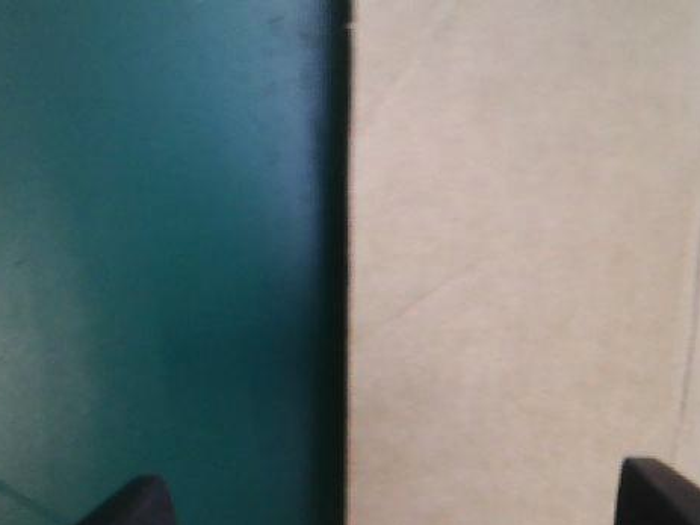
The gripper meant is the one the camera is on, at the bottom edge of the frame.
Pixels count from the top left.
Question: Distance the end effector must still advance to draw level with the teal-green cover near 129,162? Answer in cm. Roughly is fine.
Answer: About 8 cm

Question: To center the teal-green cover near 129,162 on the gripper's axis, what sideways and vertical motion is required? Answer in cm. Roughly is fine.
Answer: Left 6 cm, then up 5 cm

